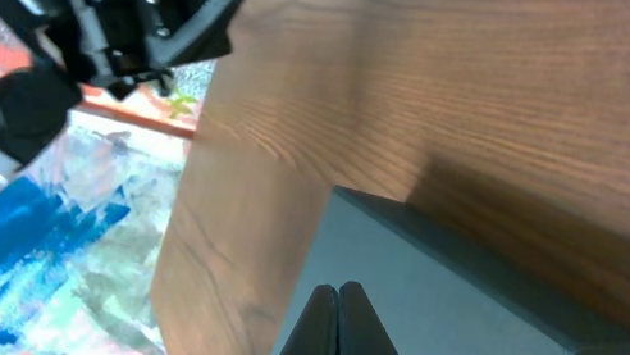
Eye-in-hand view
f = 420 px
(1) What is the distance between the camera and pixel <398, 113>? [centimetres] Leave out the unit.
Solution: 40.5
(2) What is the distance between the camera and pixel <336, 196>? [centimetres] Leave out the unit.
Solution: 32.5
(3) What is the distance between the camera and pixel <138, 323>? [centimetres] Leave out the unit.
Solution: 108.3
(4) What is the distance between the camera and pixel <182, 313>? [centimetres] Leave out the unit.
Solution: 80.2
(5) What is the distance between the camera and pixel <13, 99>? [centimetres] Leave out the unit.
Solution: 31.3
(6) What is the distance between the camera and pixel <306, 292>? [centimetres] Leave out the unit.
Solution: 33.0
